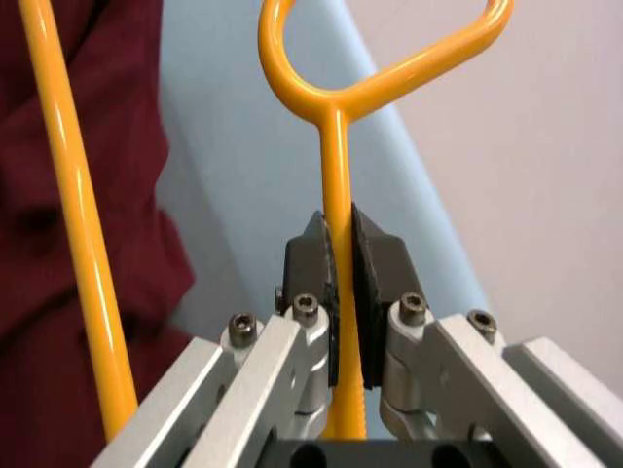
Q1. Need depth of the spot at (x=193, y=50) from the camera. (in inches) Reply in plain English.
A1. Measured from the camera, the spot at (x=193, y=50) is 26.3 in away.

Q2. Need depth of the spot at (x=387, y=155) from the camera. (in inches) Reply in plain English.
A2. Measured from the camera, the spot at (x=387, y=155) is 21.7 in away.

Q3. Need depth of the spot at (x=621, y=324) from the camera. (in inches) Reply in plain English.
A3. Measured from the camera, the spot at (x=621, y=324) is 21.3 in away.

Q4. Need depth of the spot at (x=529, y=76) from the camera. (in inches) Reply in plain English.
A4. Measured from the camera, the spot at (x=529, y=76) is 22.9 in away.

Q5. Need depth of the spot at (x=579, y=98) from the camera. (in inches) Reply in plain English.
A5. Measured from the camera, the spot at (x=579, y=98) is 21.9 in away.

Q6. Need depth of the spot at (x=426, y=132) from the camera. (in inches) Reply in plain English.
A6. Measured from the camera, the spot at (x=426, y=132) is 25.7 in away.

